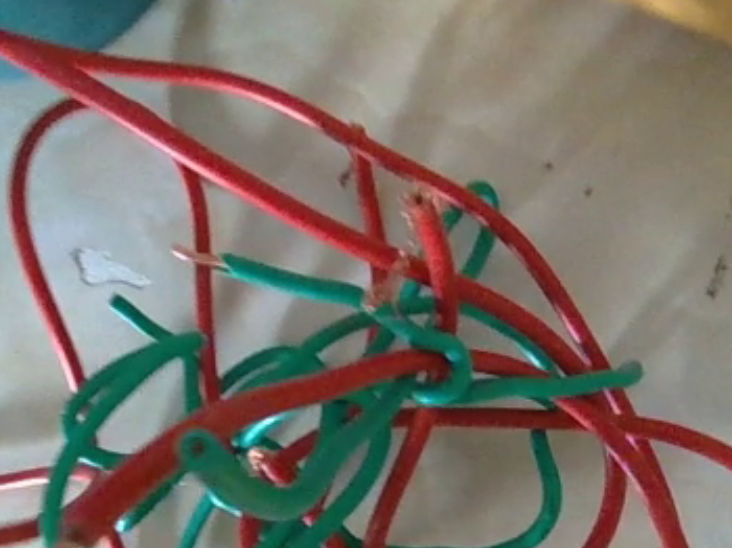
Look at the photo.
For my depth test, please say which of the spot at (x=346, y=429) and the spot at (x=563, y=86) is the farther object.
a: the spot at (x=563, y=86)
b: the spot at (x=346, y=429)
a

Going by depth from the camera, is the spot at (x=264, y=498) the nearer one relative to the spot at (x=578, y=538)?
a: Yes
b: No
a

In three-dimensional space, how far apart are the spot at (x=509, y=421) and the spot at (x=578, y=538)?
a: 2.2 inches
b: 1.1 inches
b

